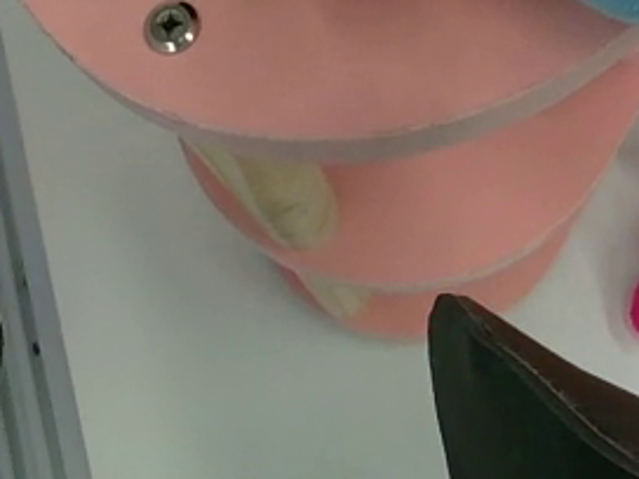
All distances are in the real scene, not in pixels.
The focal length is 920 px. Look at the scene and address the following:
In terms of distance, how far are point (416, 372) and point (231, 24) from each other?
0.36 meters

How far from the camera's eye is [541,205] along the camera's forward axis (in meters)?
0.34

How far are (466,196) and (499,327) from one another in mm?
220

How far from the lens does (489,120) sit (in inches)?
7.45

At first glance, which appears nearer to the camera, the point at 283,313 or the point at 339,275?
the point at 339,275

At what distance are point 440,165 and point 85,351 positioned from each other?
297 mm

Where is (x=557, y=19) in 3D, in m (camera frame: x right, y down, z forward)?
(0.046, -0.043, 0.182)

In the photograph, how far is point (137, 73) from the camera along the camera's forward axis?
19.4 cm

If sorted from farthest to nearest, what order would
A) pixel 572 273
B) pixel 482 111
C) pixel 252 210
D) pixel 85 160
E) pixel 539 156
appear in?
pixel 85 160 → pixel 572 273 → pixel 539 156 → pixel 252 210 → pixel 482 111

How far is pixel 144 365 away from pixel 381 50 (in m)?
0.40

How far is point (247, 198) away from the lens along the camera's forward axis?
0.29 metres

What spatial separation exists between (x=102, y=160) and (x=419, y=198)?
0.30m

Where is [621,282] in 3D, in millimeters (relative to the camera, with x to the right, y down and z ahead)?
(161, 23, 520)

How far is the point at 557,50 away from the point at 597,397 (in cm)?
9.5

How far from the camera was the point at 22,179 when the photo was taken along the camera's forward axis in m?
0.60

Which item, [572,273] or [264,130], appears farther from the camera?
[572,273]

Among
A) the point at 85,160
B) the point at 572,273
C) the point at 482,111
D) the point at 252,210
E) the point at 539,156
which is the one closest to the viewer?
the point at 482,111

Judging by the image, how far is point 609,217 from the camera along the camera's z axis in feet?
1.73

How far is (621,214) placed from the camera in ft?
1.73

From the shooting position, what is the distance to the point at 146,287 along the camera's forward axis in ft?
1.84

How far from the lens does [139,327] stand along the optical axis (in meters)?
0.56

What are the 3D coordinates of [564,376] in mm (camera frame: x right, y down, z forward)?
(28, 16, 110)

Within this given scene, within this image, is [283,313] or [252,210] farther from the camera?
[283,313]
